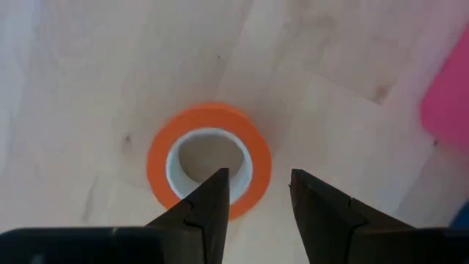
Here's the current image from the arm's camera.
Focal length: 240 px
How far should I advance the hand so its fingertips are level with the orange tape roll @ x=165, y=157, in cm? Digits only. 1.1
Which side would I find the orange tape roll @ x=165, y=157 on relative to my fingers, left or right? left
